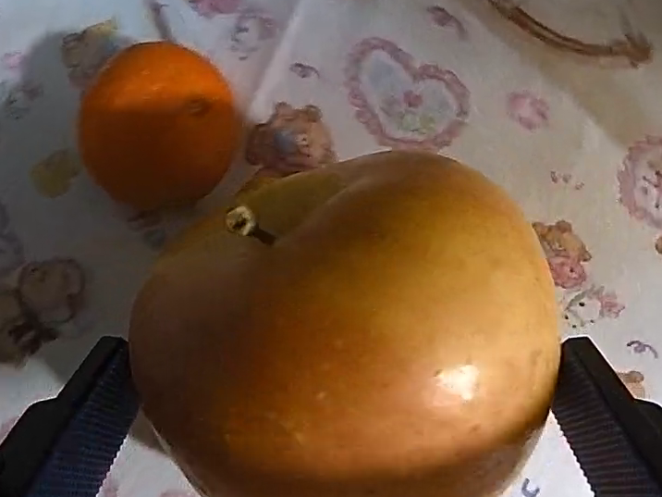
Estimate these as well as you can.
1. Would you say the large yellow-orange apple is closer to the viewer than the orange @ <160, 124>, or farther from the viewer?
closer
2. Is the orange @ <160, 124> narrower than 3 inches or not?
yes
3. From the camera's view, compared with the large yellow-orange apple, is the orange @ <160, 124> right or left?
left
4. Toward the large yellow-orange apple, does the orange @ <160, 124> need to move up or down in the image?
down
